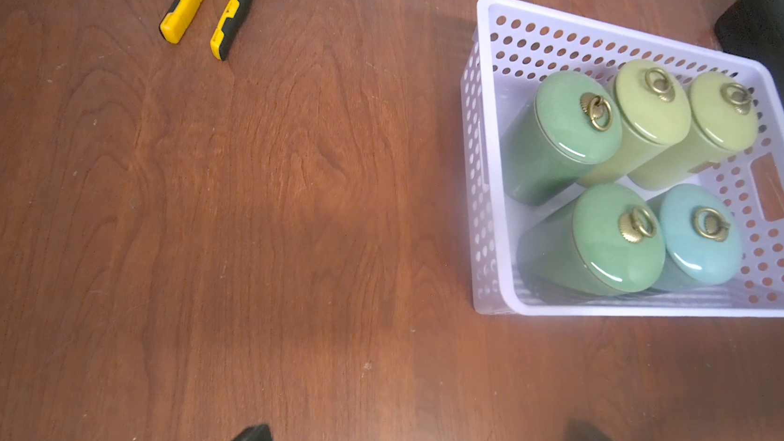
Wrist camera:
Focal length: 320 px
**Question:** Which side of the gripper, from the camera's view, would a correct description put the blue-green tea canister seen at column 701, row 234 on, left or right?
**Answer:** right

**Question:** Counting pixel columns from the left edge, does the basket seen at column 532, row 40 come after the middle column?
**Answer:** yes

